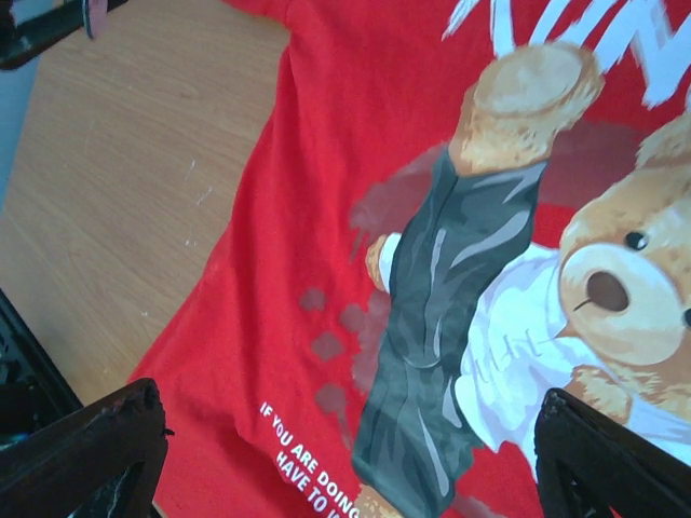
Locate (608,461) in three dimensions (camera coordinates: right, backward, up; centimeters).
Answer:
(4.3, -6.8, -3.3)

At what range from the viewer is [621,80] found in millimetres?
184

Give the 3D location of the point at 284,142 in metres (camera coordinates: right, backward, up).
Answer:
(-0.039, -0.273, 0.074)

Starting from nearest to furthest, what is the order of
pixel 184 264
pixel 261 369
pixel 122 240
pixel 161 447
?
pixel 161 447 → pixel 261 369 → pixel 184 264 → pixel 122 240

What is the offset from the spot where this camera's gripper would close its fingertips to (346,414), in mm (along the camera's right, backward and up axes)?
(-1, -154, -61)

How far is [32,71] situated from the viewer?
1.822 ft

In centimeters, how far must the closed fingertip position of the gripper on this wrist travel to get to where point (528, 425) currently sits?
14.3

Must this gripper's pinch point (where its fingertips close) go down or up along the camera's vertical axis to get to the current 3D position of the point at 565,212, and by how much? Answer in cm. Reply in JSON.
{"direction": "up", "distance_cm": 5.3}

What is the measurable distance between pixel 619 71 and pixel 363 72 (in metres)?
0.130

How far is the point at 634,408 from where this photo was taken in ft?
0.582

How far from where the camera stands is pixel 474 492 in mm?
211

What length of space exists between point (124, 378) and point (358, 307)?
0.860 feet

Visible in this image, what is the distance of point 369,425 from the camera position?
0.242m

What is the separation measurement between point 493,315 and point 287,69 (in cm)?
20.0

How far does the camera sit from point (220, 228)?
32.2 centimetres

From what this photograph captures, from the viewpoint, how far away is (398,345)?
237 millimetres

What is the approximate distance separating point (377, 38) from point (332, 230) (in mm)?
116

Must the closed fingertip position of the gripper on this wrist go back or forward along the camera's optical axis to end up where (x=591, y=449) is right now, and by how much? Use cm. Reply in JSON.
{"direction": "back", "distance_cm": 2.3}

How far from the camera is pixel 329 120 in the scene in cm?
25.9

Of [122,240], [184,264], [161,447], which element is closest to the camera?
[161,447]

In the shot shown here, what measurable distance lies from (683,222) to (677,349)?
0.169 ft

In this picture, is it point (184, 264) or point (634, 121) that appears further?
point (184, 264)

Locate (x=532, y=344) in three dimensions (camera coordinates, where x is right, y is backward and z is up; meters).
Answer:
(0.089, -0.200, -0.042)

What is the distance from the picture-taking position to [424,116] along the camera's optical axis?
232 millimetres

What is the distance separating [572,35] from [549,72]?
1.9 cm

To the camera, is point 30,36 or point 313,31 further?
point 313,31

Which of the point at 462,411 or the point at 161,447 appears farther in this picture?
the point at 462,411
